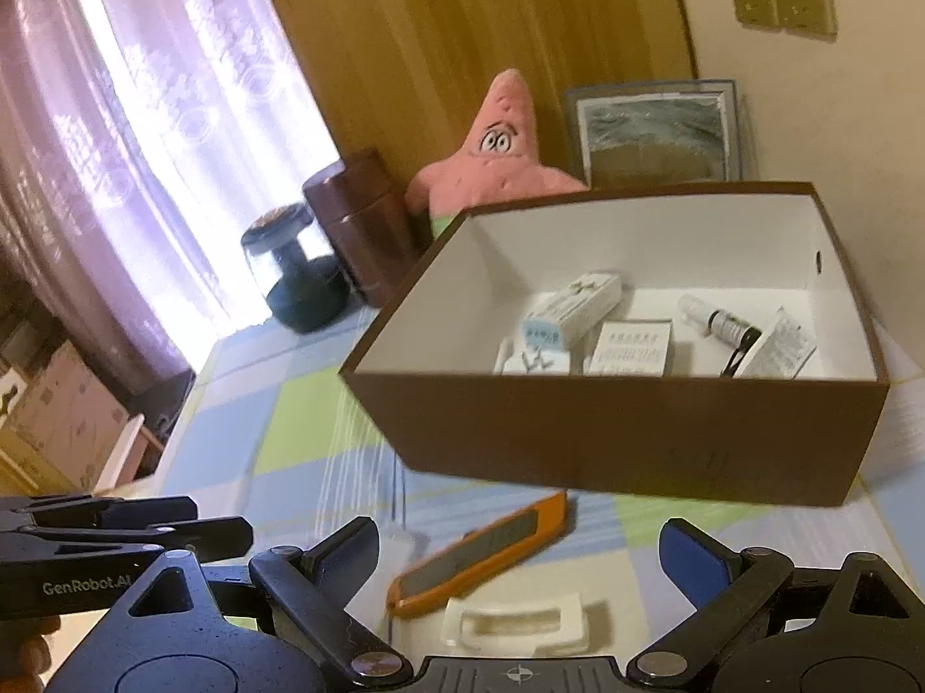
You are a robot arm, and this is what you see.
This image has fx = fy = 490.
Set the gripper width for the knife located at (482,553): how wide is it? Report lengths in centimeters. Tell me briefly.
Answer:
For the knife located at (482,553), the width is 3.5 centimeters.
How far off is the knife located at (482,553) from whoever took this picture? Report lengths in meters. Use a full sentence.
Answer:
Looking through the camera, the knife located at (482,553) is about 0.312 meters away.
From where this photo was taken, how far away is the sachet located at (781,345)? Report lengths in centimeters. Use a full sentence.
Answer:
Along the camera's viewing axis, the sachet located at (781,345) is 35.1 centimeters out.
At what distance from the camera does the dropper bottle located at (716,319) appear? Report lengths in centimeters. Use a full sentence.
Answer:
Along the camera's viewing axis, the dropper bottle located at (716,319) is 38.8 centimeters out.
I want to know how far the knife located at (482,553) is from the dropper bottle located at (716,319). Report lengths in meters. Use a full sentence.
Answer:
Taking depth into account, the knife located at (482,553) and the dropper bottle located at (716,319) are 0.269 meters apart.
